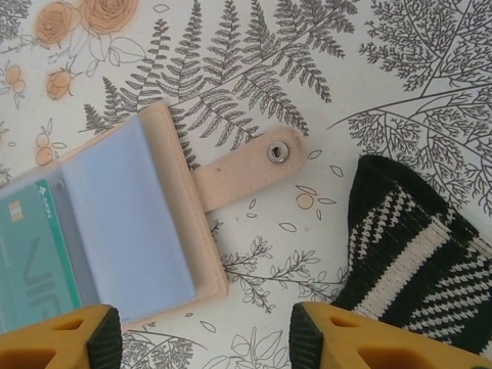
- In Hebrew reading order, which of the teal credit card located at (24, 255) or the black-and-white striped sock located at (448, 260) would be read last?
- The teal credit card.
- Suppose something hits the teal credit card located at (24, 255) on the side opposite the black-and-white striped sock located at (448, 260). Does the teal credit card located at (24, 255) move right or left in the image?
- Right.
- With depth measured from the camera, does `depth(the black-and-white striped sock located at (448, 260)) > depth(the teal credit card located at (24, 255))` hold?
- No.
